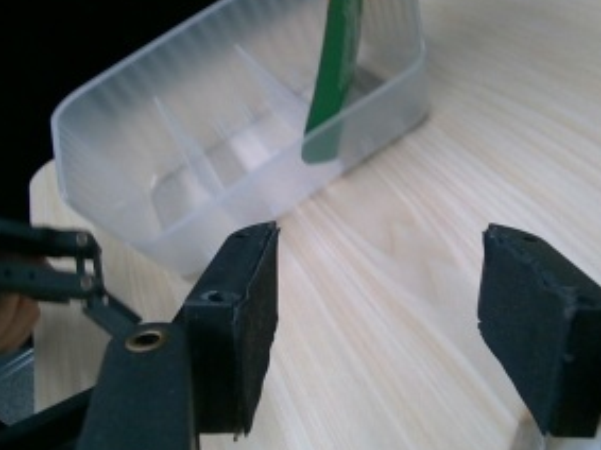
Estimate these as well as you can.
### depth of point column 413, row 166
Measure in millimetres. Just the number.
302

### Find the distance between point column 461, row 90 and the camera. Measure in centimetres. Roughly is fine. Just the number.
33

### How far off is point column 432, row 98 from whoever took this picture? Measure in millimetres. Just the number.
335

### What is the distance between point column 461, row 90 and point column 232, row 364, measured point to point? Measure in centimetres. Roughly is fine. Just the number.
31

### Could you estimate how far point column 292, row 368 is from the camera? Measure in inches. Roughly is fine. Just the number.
10

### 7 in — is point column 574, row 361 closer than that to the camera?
Yes

